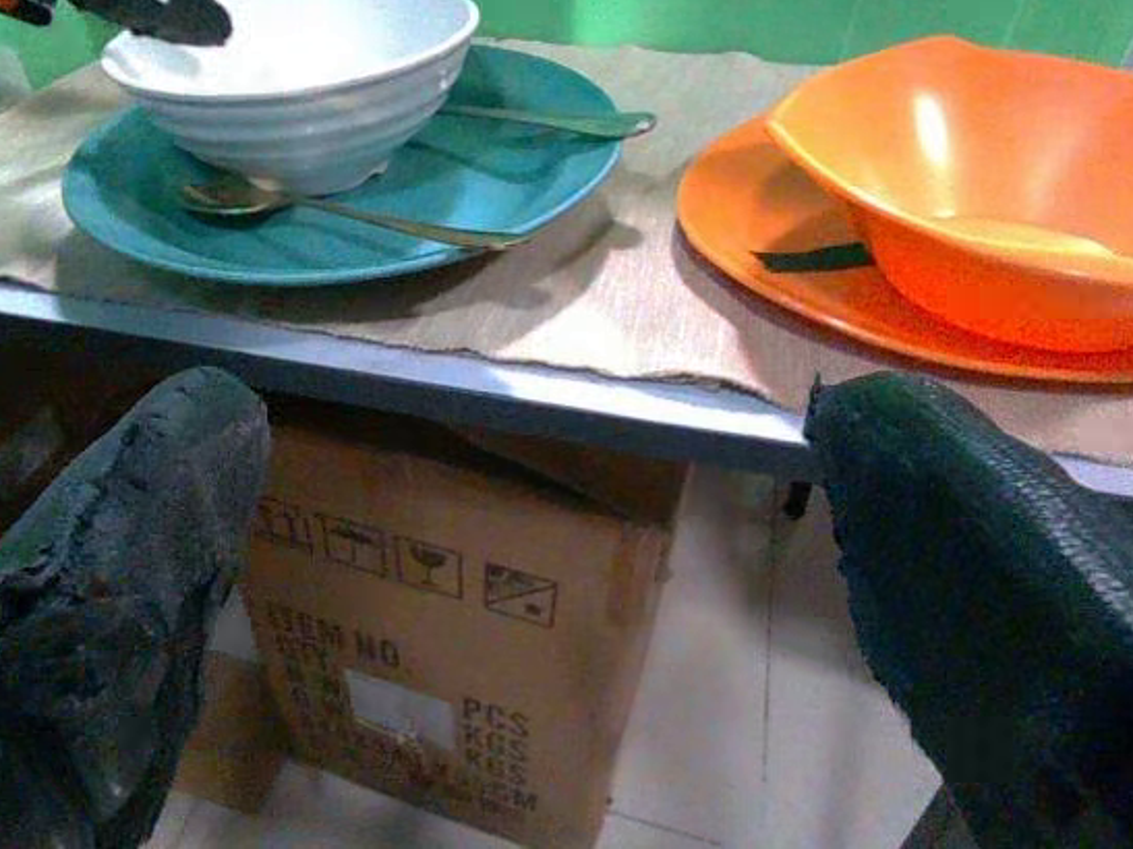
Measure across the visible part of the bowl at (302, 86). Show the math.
Real size: about 12.4 cm
Opposite edges: (125, 86), (448, 86)
Apparent size = 448 - 125 = 323 px
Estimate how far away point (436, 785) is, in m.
0.772
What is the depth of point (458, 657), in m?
0.609
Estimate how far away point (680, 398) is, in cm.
27.0
